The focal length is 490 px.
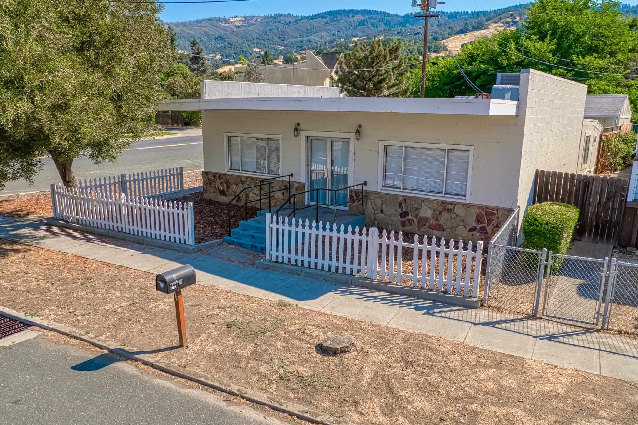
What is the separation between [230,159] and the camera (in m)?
15.2

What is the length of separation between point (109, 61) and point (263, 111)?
418 cm

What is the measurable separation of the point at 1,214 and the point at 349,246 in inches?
447

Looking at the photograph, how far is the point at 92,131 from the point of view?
1001cm

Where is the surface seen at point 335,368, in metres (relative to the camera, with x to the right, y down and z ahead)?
(0.21, 1.98, 6.19)

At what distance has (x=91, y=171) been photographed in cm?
2301

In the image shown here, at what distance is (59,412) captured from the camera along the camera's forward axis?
17.3 feet

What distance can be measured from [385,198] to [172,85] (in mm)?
33553

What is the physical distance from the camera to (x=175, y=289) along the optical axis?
20.8 feet

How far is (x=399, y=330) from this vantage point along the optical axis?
7.24 metres

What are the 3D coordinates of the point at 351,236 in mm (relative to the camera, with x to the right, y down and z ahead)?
(607, 439, 9100)

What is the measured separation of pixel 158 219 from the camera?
11.4 metres

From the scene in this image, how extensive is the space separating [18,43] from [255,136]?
652cm

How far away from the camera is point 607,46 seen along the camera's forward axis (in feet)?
121

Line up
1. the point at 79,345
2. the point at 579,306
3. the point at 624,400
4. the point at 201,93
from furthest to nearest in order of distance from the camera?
1. the point at 201,93
2. the point at 579,306
3. the point at 79,345
4. the point at 624,400

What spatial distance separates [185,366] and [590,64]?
1508 inches

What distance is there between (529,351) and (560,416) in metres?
1.51

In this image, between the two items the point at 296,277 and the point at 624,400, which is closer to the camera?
the point at 624,400

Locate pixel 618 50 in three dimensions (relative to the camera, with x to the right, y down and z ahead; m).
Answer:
(22.50, -12.16, 36.95)

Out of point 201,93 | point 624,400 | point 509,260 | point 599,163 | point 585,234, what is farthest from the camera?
point 599,163

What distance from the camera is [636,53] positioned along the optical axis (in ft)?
128

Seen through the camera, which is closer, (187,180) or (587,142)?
(587,142)
